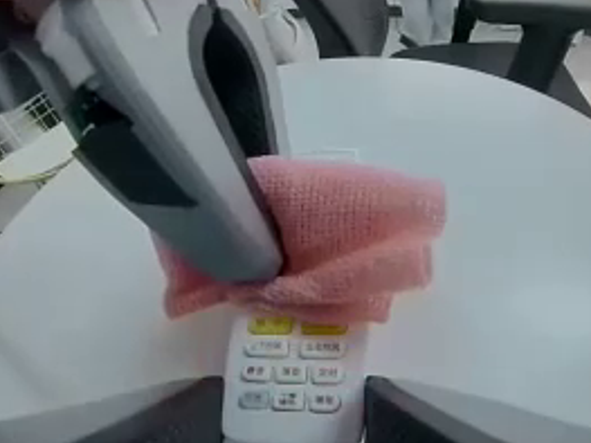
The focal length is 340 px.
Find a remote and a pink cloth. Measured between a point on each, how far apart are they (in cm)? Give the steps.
Remote: at (293, 376), depth ≈ 9.8 cm
Pink cloth: at (358, 228), depth ≈ 12.0 cm
Difference in the image plane ≈ 5.0 cm
Depth difference = 12.0 - 9.8 = 2.2 cm
Total distance = √(difference in the image plane² + depth difference²) = √(5.0² + 2.2²) = 5.5 cm
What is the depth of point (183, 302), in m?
0.136
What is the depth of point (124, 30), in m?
0.075
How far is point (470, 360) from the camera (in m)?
0.125
